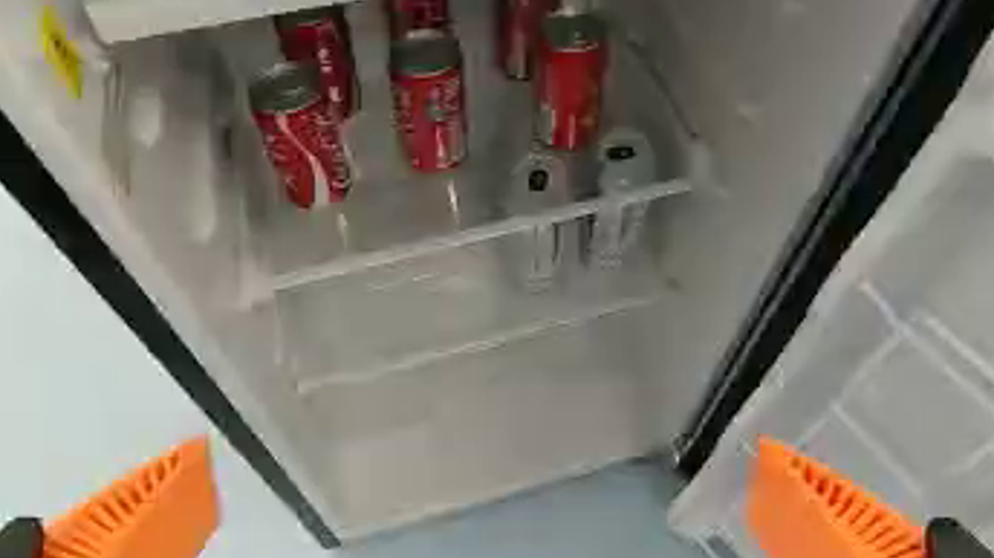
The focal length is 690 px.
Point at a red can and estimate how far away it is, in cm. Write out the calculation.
Position in the image: (423, 62)
Endpoints: (423, 32), (434, 167)
Size in pixels = sqrt((434 - 423)^2 + (167 - 32)^2) = 135 px
Real size: about 10.3 cm
Distance from the camera = focal length * real size / size in pixels = 690 * 10.3 / 135 = 52.6 cm
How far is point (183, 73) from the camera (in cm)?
48.5
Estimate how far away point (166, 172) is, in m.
0.403
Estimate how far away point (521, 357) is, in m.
0.875
